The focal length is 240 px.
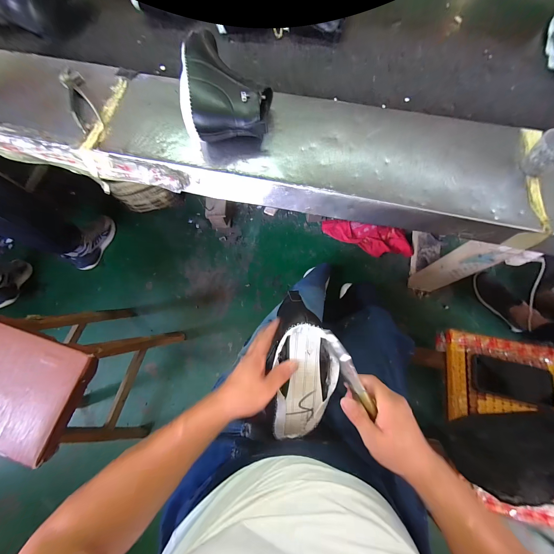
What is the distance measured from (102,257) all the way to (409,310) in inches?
58.31

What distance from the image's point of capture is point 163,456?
0.979 feet

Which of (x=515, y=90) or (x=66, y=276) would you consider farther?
(x=66, y=276)

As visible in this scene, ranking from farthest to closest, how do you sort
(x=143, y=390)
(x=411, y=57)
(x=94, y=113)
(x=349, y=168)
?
(x=143, y=390)
(x=411, y=57)
(x=94, y=113)
(x=349, y=168)

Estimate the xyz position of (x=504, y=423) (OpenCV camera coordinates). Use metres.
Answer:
(0.455, 0.293, 0.474)

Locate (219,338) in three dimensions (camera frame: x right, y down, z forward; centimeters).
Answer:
(-25.0, 26.9, 103.1)

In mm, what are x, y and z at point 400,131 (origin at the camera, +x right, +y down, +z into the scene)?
(234, -276, 451)

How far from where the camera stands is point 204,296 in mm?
1080

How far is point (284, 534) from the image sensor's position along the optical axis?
245mm

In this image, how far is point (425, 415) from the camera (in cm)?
90.6

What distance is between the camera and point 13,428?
0.48m

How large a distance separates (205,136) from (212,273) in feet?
2.47

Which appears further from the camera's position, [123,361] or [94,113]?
[123,361]

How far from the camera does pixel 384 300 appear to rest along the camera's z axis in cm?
114.7

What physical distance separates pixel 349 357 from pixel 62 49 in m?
1.04

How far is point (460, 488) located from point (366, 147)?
522mm

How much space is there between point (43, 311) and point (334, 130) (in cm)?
132.8

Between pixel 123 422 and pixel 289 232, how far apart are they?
102.9cm

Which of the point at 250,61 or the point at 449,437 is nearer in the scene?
the point at 449,437

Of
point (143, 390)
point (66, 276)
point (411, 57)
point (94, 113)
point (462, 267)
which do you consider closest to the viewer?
point (94, 113)

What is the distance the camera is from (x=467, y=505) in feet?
0.88

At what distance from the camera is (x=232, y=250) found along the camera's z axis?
1.16 metres

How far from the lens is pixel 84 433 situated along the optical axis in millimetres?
664
